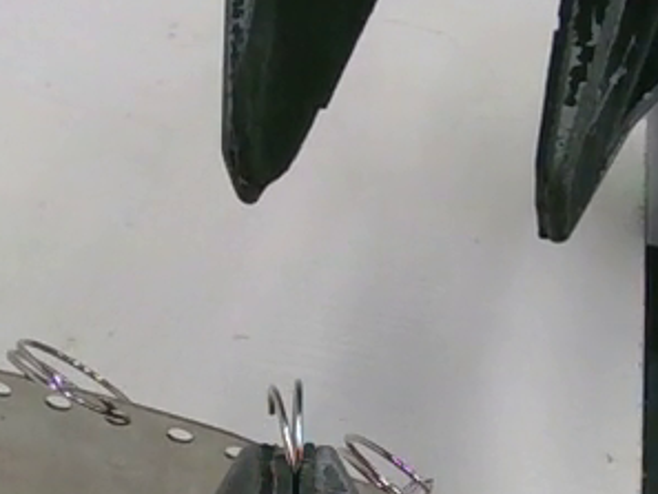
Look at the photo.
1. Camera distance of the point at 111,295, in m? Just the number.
0.436
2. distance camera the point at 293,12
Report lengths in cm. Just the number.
18.2
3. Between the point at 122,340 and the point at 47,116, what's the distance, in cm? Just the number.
16.1
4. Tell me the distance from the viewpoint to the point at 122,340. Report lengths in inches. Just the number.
16.5
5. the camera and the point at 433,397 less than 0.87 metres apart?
yes
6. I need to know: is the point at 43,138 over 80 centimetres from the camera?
no
